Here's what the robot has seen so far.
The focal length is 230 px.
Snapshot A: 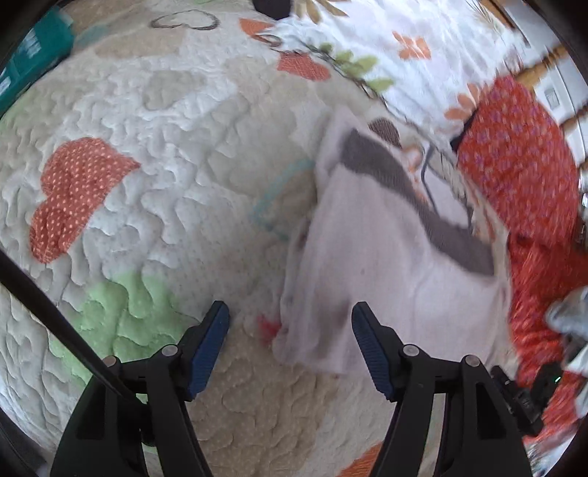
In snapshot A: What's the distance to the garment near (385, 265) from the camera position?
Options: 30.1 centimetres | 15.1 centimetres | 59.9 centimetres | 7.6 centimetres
15.1 centimetres
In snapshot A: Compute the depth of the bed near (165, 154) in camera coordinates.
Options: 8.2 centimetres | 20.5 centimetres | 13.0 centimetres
13.0 centimetres
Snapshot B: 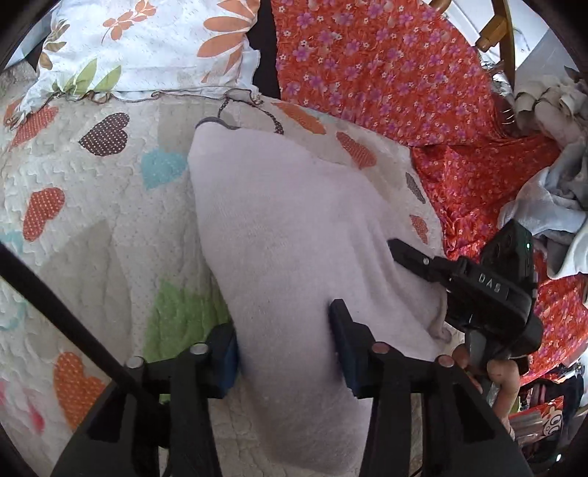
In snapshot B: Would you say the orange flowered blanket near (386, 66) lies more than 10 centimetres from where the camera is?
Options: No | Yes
Yes
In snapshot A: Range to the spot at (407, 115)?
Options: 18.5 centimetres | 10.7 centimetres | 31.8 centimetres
31.8 centimetres
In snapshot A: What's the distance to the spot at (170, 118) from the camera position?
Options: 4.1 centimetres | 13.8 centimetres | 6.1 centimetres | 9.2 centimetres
13.8 centimetres
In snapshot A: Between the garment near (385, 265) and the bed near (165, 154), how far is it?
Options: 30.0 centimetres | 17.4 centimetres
17.4 centimetres
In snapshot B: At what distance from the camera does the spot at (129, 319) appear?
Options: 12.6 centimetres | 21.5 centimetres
12.6 centimetres
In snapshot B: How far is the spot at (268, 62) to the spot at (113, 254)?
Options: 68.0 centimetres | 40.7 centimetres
40.7 centimetres
